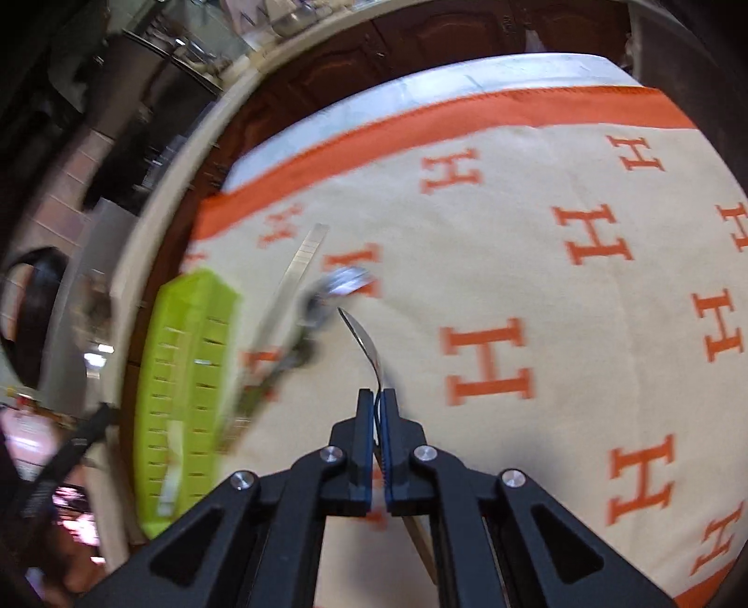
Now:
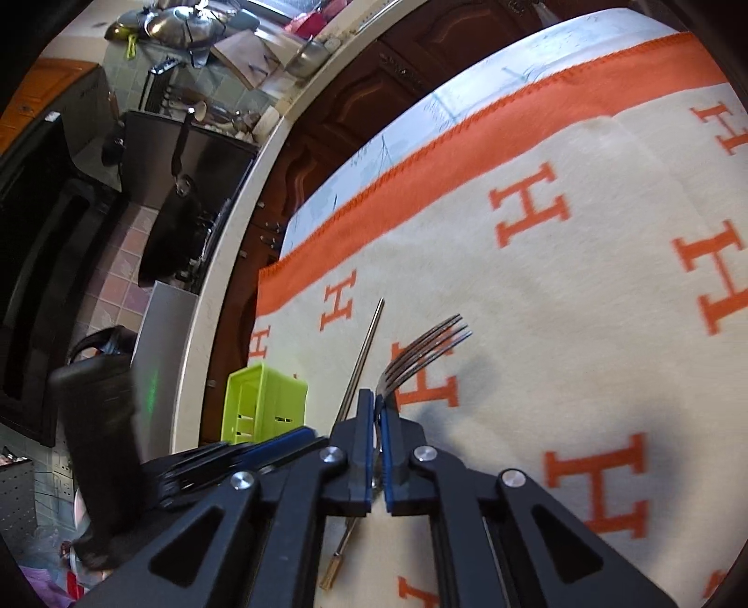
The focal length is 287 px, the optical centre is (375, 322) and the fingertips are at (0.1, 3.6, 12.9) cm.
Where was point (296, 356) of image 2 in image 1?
[232, 272]
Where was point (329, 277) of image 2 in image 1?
[274, 208]
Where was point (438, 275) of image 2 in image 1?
[371, 209]
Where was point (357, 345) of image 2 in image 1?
[292, 257]
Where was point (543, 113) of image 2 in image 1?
[483, 115]
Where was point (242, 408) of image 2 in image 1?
[169, 319]
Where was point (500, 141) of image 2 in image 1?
[443, 127]
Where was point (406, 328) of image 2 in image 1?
[338, 244]
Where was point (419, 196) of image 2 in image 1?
[367, 154]
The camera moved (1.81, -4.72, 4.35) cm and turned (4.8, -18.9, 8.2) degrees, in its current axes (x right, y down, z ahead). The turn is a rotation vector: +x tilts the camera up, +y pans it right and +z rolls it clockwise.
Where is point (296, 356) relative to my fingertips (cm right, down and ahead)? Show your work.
Same point in image 1: (232, 272)
Lens distortion: too large to triangulate
Estimated depth ≈ 27.7 cm
Right of the camera ≈ -7.8 cm
Down from the camera ≈ 3.4 cm
Offset = (right, down, depth) − fingertips = (-7.8, 3.4, 27.7) − (0.1, 3.6, 12.9) = (-7.9, -0.2, 14.8) cm
Would the fingertips close on that exact spot? no
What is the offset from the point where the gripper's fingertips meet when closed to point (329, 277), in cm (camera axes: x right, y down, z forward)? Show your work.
Same point in image 1: (274, 208)
Lens distortion: too large to triangulate
Estimated depth ≈ 27.4 cm
Right of the camera = (x − centre x) × depth / focal length = (329 − 375) × 27.4 / 287 = -4.4 cm
Down from the camera = (y − centre y) × depth / focal length = (277 − 322) × 27.4 / 287 = -4.3 cm
Offset = (right, down, depth) − fingertips = (-4.4, -4.3, 27.4) − (0.1, 3.6, 12.9) = (-4.5, -7.9, 14.5) cm
Would the fingertips close on that exact spot? no
